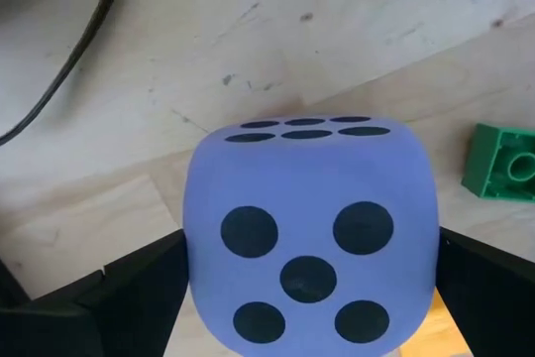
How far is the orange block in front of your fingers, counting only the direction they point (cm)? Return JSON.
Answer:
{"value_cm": 2.2}
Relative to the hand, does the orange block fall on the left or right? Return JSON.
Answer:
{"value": "right"}
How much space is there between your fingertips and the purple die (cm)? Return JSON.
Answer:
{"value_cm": 2.4}
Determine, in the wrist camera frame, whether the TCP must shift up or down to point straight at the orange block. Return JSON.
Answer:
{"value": "down"}
